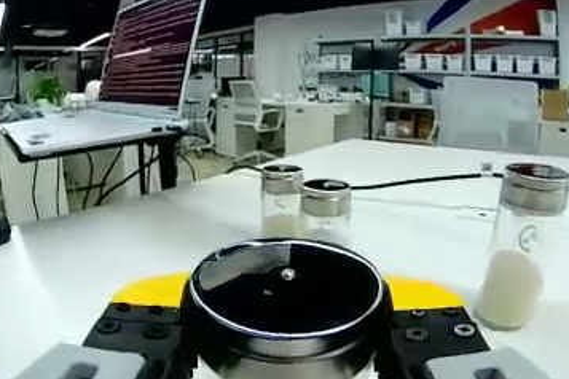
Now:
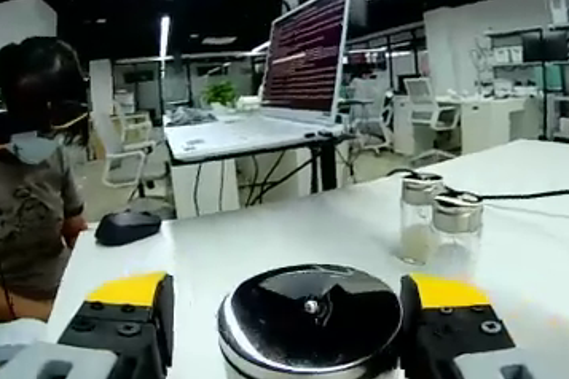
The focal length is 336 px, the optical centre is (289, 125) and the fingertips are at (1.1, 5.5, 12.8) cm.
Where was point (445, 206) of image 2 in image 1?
[312, 192]
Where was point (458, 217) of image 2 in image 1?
[327, 201]
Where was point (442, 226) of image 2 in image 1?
[311, 211]
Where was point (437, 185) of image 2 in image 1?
[297, 175]
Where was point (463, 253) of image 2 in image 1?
[331, 236]
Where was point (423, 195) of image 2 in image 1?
[285, 184]
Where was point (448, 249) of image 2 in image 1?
[317, 233]
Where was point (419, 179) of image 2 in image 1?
[278, 170]
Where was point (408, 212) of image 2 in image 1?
[268, 203]
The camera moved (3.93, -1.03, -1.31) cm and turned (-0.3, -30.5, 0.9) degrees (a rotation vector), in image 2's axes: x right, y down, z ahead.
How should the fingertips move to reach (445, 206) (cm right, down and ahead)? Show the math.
In image 1: (312, 192)
Lens distortion: too large to triangulate
Depth: about 24.9 cm
Right of the camera: about 12.8 cm
Down from the camera: about 6.6 cm
From the fingertips = (right, down, depth) - fingertips = (12.8, 6.6, 24.9) - (1.1, 5.5, 12.8) = (11.7, 1.1, 12.1) cm
Would the fingertips close on that exact spot? no
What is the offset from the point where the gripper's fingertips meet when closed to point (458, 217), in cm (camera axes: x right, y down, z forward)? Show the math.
In image 1: (327, 201)
Lens distortion: too large to triangulate
Depth: about 23.6 cm
Right of the camera: about 13.4 cm
Down from the camera: about 7.3 cm
From the fingertips = (right, down, depth) - fingertips = (13.4, 7.3, 23.6) - (1.1, 5.5, 12.8) = (12.3, 1.8, 10.8) cm
Would the fingertips close on that exact spot? no
